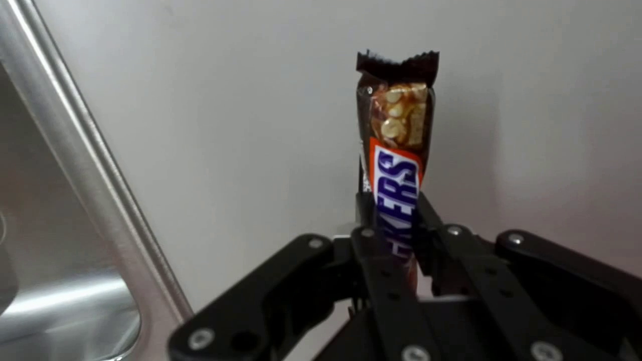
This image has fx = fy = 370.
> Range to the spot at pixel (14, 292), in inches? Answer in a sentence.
I'd say 11 inches.
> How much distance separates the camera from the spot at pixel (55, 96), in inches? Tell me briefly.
8 inches or so.
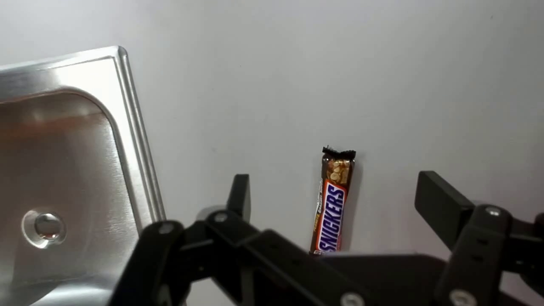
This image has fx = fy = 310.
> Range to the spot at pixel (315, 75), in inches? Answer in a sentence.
I'd say 12 inches.
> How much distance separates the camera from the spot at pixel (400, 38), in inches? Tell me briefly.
12 inches or so.
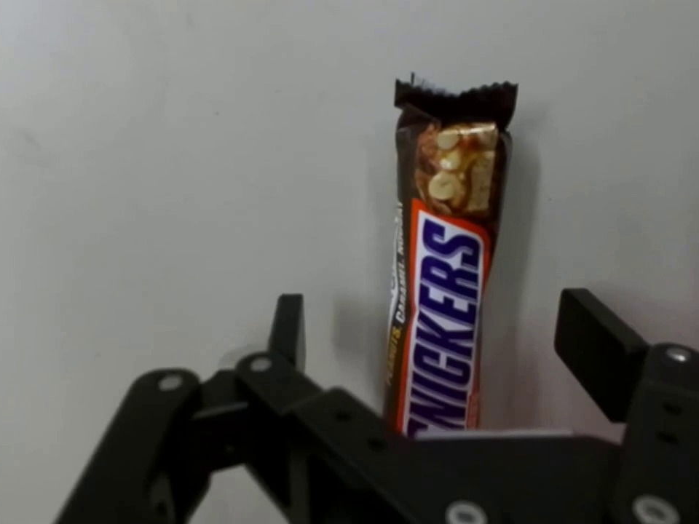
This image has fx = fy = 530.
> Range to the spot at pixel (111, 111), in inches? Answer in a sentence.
I'd say 6 inches.
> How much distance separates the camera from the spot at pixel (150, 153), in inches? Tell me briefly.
7 inches or so.
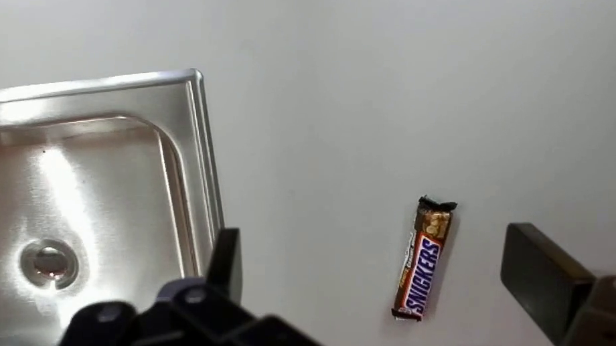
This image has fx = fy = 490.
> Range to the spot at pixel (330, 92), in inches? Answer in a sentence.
I'd say 17 inches.
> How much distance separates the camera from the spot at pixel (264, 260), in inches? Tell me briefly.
18 inches or so.
